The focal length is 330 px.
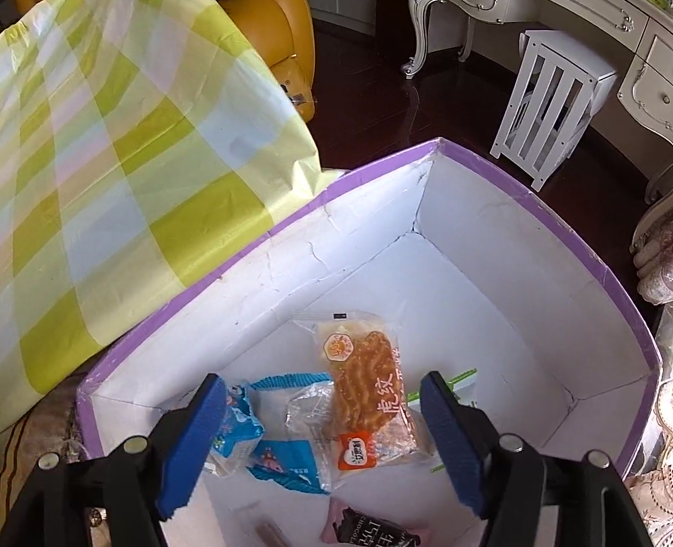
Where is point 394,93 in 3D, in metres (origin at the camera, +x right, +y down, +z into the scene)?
(0.244, -0.747, 1.211)

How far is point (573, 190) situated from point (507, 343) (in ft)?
3.571

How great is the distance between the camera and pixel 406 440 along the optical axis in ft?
0.617

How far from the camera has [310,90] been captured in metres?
0.928

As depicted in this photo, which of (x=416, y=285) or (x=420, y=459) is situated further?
(x=416, y=285)

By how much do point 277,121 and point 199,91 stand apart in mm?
73

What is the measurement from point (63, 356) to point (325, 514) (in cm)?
20.8

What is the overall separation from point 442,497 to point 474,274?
0.193 meters

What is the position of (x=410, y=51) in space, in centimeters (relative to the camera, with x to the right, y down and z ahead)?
(34.7, -102.6, 124.0)

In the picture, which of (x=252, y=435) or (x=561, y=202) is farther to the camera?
(x=561, y=202)

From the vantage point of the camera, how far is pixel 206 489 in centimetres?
19.9

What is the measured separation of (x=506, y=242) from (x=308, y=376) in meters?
0.180

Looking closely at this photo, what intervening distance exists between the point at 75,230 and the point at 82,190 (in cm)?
3.8

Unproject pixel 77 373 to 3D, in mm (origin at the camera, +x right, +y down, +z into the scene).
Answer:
(-146, 54, 137)

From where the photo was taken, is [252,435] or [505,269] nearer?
[252,435]

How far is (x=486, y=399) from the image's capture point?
23.9 cm

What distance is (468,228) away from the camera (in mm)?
258

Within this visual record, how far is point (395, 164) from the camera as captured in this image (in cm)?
21.1

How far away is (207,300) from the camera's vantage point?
18.4 cm

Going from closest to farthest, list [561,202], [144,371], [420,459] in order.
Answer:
[144,371] → [420,459] → [561,202]

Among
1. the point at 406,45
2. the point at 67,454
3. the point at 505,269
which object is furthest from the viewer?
the point at 406,45

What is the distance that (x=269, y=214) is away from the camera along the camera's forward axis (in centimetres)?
16.2

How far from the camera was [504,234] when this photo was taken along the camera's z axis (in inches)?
9.13
